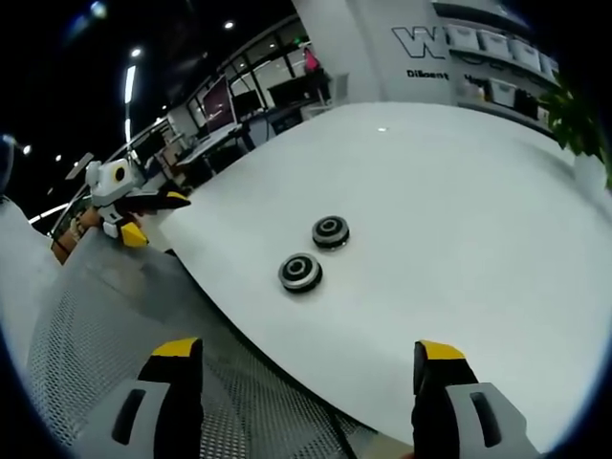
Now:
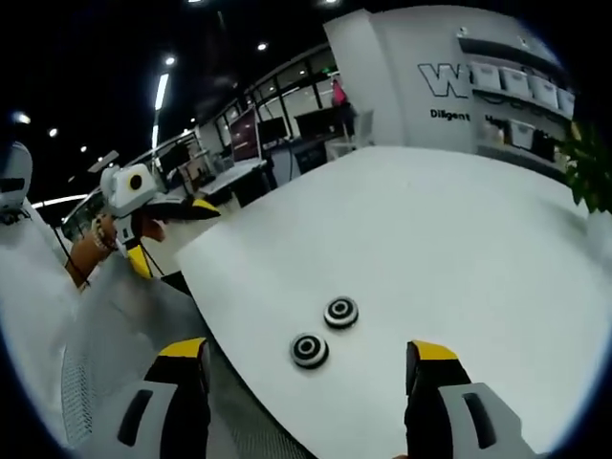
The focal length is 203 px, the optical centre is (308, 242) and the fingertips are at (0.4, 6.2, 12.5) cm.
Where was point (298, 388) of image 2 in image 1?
[293, 322]
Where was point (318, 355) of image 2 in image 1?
[310, 276]
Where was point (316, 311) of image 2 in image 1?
[303, 236]
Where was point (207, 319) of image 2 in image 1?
[192, 272]
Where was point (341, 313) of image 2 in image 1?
[330, 230]
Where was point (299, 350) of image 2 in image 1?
[289, 271]
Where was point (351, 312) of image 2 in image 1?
[341, 229]
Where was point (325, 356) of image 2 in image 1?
[318, 276]
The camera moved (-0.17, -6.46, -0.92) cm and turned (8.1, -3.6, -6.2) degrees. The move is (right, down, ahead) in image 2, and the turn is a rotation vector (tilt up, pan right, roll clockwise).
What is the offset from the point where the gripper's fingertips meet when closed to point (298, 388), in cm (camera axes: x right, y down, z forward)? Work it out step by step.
Same point in image 1: (293, 322)
Lens distortion: too large to triangulate
Depth: about 18.1 cm
Right of the camera: about -1.1 cm
Down from the camera: about 16.1 cm
Offset = (right, down, depth) - fingertips = (-1.1, 16.1, 18.1) - (0.4, 6.2, 12.5) = (-1.5, 9.9, 5.6) cm
Would closing now pinch that exact spot? no
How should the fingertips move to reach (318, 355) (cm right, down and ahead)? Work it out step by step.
Same point in image 1: (310, 276)
Lens distortion: too large to triangulate
Depth: about 19.6 cm
Right of the camera: about 1.1 cm
Down from the camera: about 12.3 cm
Offset = (right, down, depth) - fingertips = (1.1, 12.3, 19.6) - (0.4, 6.2, 12.5) = (0.7, 6.1, 7.1) cm
Would closing now pinch that exact spot? no
